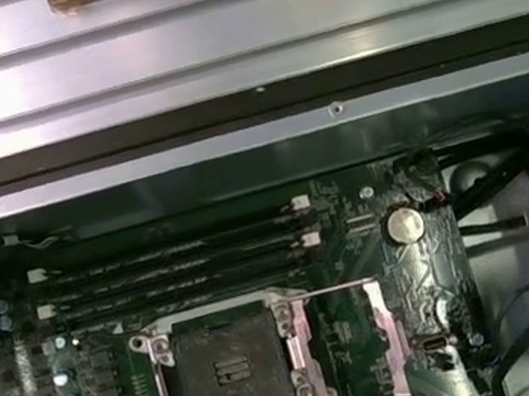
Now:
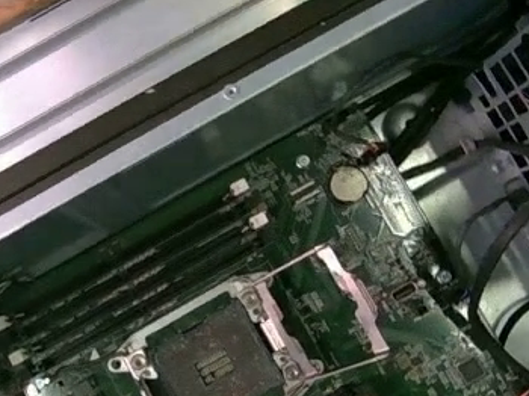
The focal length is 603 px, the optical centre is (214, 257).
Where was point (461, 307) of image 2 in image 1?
[486, 373]
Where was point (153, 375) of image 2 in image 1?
[170, 362]
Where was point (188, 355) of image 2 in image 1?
[209, 352]
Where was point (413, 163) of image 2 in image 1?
[472, 222]
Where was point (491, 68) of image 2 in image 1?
out of view
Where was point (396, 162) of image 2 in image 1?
[457, 216]
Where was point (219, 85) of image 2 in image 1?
[327, 100]
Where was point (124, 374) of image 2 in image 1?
[143, 354]
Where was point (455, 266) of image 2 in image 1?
[491, 332]
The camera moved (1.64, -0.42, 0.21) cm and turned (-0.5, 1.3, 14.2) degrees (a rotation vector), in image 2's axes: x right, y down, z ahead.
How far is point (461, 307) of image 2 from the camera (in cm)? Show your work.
Match in image 1: (486, 373)
Lens distortion: small
With the camera's turn undone = (486, 373) rotated by (0.5, -1.3, -14.2) degrees = (489, 299)
Disparity in x = 489 - 461 = 28 px
Pixels from centre = 489 - 214 = 275 px
Depth = (focal length * move right - pixels from centre * move ahead) / disparity = (603 * 1.64 - 275 * 0.21) / 28 = (988.92 - 57.75) / 28 = 931.17 / 28 = 33.3 cm
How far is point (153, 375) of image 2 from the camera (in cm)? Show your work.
Match in image 1: (170, 362)
Lens distortion: small
With the camera's turn undone = (170, 362) rotated by (0.5, -1.3, -14.2) degrees = (183, 366)
Disparity in x = 183 - 153 = 30 px
Pixels from centre = 183 - 214 = -31 px
Depth = (focal length * move right - pixels from centre * move ahead) / disparity = (603 * 1.64 - (-31) * 0.21) / 30 = (988.92 - (-6.51)) / 30 = 995.43 / 30 = 33.2 cm
